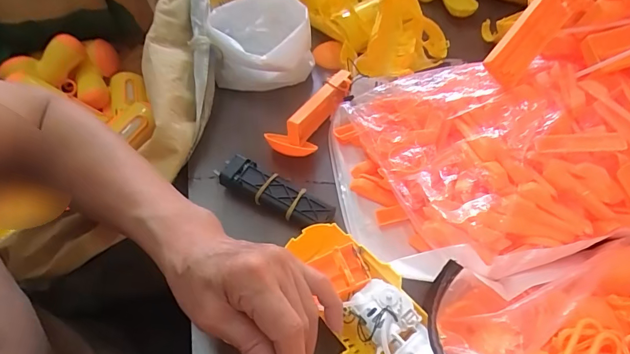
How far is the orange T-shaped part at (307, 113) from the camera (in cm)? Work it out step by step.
Endpoints: (268, 144), (350, 73)
Actual span ~ 11.6 cm
Span in pixels = sqrt((350 - 268)**2 + (144 - 73)**2) = 108 px
Focal length ~ 410 px
Depth = focal length * actual span / span in pixels = 410 * 11.6 / 108 = 44.0 cm
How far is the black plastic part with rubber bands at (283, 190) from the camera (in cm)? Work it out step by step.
Endpoints: (225, 163), (332, 221)
Actual span ~ 11.5 cm
Span in pixels = sqrt((332 - 225)**2 + (221 - 163)**2) = 122 px
Depth = focal length * actual span / span in pixels = 410 * 11.5 / 122 = 38.6 cm
